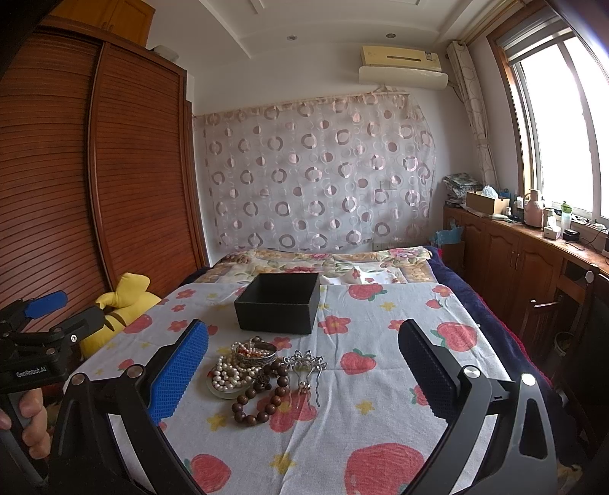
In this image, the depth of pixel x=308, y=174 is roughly 2.08 m.
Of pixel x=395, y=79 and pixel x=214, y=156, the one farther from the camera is pixel x=214, y=156.
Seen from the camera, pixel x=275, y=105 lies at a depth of 1.90 m.
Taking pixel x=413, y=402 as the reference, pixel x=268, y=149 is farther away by 1.84 m.
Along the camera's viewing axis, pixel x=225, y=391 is 0.25 m out.
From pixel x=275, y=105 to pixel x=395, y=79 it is 1.18 m.
